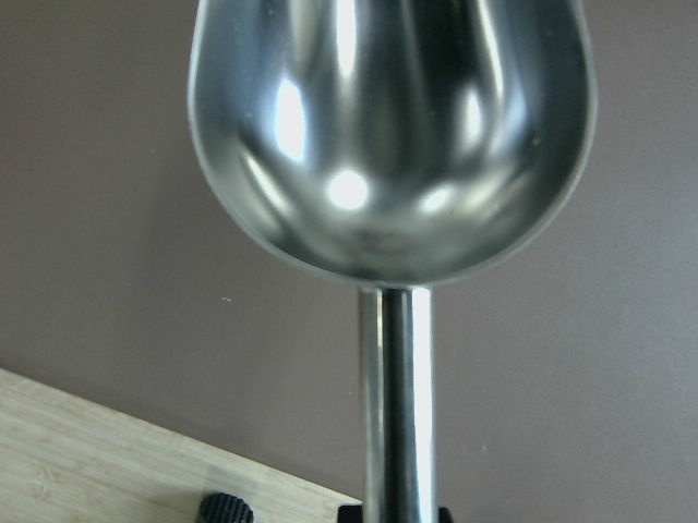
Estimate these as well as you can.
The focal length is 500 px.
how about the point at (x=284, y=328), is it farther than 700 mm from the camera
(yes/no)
no
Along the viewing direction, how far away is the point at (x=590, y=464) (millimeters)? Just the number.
332
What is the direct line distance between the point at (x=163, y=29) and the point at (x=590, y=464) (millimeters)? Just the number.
378
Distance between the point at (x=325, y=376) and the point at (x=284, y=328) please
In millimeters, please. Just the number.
40
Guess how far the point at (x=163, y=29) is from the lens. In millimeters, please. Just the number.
286
